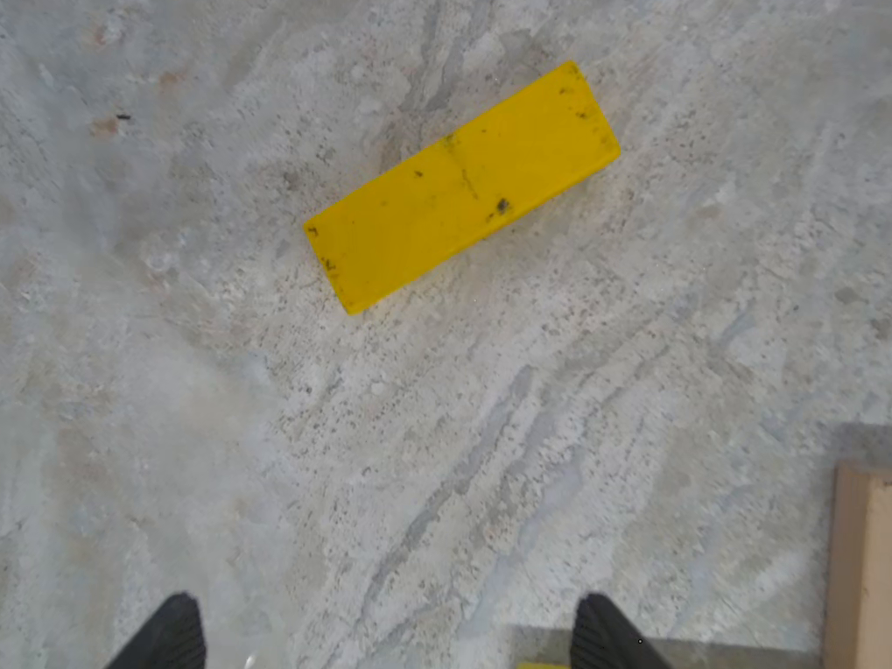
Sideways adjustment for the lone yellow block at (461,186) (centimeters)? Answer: It comes to 2.0cm right.
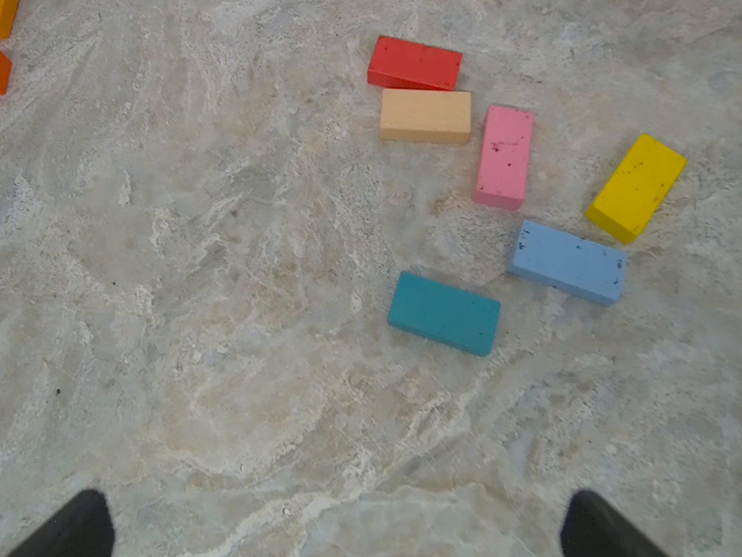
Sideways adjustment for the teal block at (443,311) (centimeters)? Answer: It comes to 5.7cm right.
